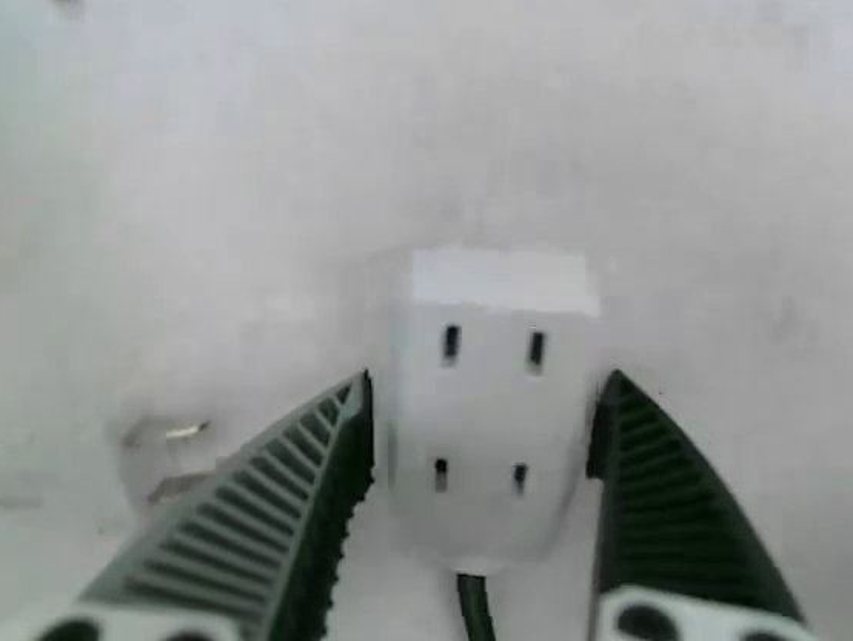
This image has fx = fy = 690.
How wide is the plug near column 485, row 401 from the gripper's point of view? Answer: 3.1 cm
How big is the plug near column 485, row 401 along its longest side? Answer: 5.3 cm
